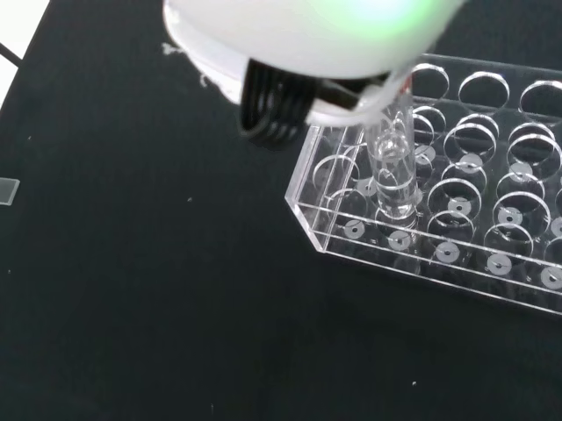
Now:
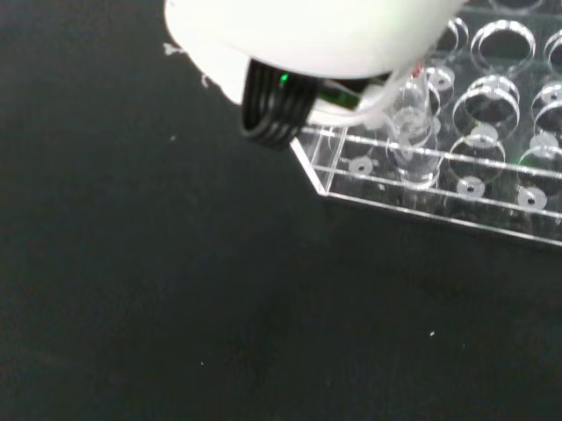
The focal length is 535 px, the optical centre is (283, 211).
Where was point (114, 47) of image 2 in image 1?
[139, 117]
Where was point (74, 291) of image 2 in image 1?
[97, 335]
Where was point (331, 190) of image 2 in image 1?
[328, 249]
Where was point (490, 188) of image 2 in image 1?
[464, 252]
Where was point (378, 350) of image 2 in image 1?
[367, 394]
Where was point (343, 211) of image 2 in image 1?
[339, 269]
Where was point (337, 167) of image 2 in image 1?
[333, 233]
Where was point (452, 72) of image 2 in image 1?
[433, 151]
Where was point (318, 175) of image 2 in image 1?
[317, 237]
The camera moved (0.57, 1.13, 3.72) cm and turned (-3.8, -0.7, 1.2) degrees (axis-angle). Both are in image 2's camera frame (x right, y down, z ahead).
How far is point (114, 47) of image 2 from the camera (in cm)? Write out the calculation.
Match in image 1: (139, 117)
Lens distortion: small
With the camera's turn undone = (139, 117) rotated by (3.8, 0.7, -1.2) degrees = (142, 83)
Shift in y = 83 − 47 = 36 px
Pixels from centre = 83 − 211 = -128 px
Depth = (focal length × move down − pixels from centre × move ahead) ÷ shift = (535 × 1.13 − (-128) × 3.72) ÷ 36 = (604.55 − (-476.16)) ÷ 36 = 1080.71 ÷ 36 = 30.0 cm
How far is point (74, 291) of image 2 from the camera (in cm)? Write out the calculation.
Match in image 1: (97, 335)
Lens distortion: small
With the camera's turn undone = (97, 335) rotated by (3.8, 0.7, -1.2) degrees = (109, 301)
Shift in x = 109 − 74 = 35 px
Pixels from centre = 109 − 283 = -174 px
Depth = (focal length × move right − pixels from centre × move ahead) ÷ shift = (535 × 0.57 − (-174) × 3.72) ÷ 35 = (304.95 − (-647.28)) ÷ 35 = 952.23 ÷ 35 = 27.2 cm
